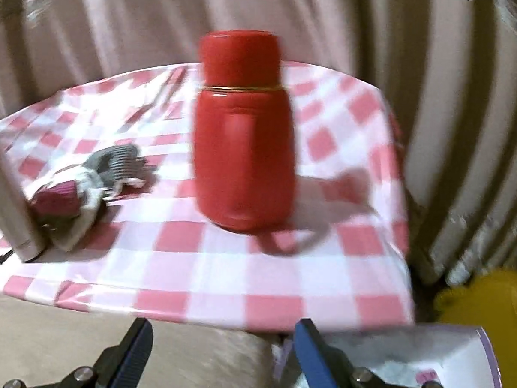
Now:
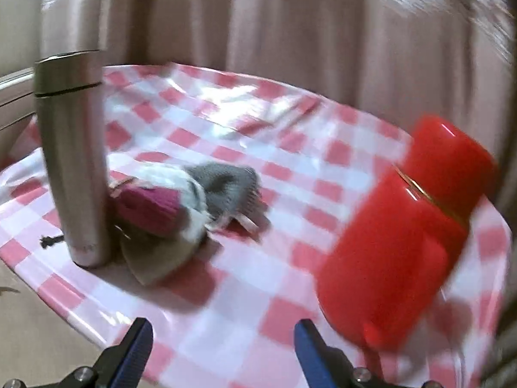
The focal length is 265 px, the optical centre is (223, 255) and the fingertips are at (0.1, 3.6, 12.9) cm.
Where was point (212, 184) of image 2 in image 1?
[100, 166]
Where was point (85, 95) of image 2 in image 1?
out of view
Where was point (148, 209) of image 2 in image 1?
[53, 199]
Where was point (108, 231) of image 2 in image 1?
[38, 230]
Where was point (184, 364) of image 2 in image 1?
[102, 289]
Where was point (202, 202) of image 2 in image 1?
[98, 181]
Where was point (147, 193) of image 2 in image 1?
[51, 189]
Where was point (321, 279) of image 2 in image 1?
[199, 196]
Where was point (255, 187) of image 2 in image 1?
[136, 155]
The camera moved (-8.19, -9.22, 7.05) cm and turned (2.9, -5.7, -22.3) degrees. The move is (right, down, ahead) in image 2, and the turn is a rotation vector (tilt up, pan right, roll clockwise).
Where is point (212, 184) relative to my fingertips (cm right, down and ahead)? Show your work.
Same point in image 1: (100, 166)
Lens distortion: too large to triangulate
Depth by eye ≈ 33.0 cm
Right of the camera ≈ -1.4 cm
Down from the camera ≈ -9.0 cm
From the fingertips = (right, down, depth) − fingertips = (-1.4, -9.0, 33.0) − (0.1, 3.6, 12.9) = (-1.5, -12.6, 20.1) cm
Would the fingertips close on that exact spot? no
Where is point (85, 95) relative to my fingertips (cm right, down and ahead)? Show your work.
Same point in image 1: out of view, so can't triangulate
Depth by eye ≈ 15.7 cm
Right of the camera ≈ -10.8 cm
Down from the camera ≈ -12.5 cm
From the fingertips = (right, down, depth) − fingertips = (-10.8, -12.5, 15.7) − (0.1, 3.6, 12.9) = (-10.9, -16.1, 2.8) cm
Would the fingertips close on that exact spot? no
